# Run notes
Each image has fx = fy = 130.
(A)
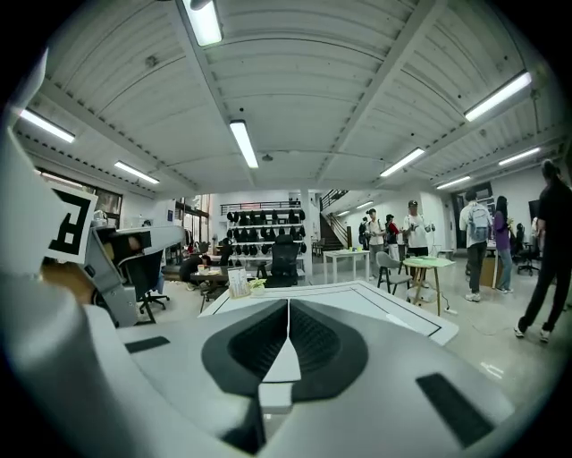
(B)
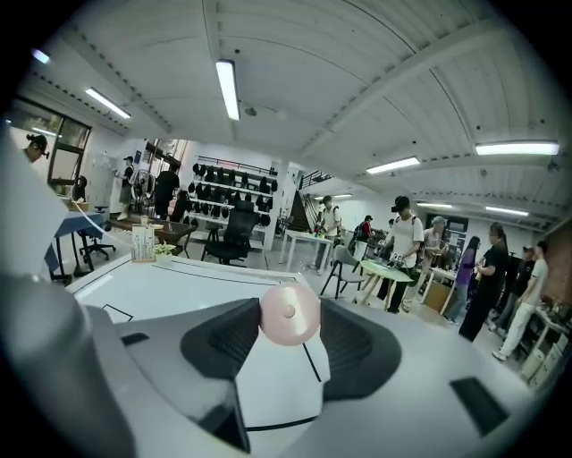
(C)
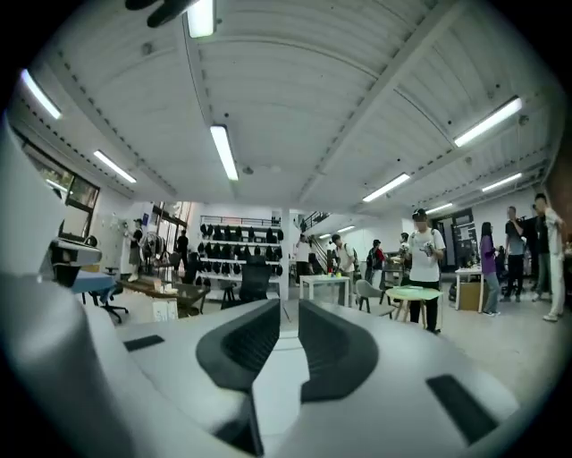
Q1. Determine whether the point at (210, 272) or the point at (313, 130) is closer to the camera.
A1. The point at (313, 130)

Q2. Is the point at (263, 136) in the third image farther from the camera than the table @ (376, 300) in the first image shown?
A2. Yes

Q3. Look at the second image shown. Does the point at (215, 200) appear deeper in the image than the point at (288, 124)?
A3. Yes

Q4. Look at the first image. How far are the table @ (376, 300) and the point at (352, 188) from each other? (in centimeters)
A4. 430 cm

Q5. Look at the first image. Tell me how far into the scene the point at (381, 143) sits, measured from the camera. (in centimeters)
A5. 210 cm

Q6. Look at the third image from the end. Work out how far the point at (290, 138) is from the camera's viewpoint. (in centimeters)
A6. 216 cm

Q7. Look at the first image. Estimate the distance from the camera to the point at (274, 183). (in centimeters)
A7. 398 cm

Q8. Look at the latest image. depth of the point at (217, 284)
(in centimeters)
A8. 301 cm

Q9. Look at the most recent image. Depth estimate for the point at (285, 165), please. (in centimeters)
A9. 249 cm

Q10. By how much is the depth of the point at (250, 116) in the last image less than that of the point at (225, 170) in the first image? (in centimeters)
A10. 165 cm

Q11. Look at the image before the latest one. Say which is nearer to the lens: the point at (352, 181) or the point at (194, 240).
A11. The point at (194, 240)

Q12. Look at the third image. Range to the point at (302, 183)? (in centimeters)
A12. 315 cm

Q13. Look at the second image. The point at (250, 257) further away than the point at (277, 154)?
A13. No

